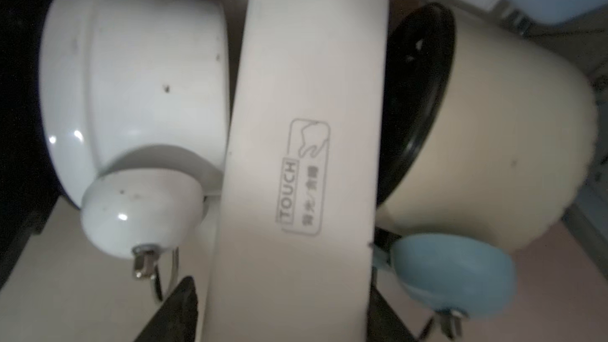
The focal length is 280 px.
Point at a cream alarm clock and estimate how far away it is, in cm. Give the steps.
Location: (307, 76)
Edge pixels: (224, 174), (375, 185)
Size in pixels = sqrt((375 - 224)^2 + (185 - 174)^2) = 151 px
True size: about 4.4 cm
Distance = focal length * true size / size in pixels = 280 * 4.4 / 151 = 8.2 cm
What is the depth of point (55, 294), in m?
0.159
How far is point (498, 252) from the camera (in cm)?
7.7
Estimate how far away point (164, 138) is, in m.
0.086
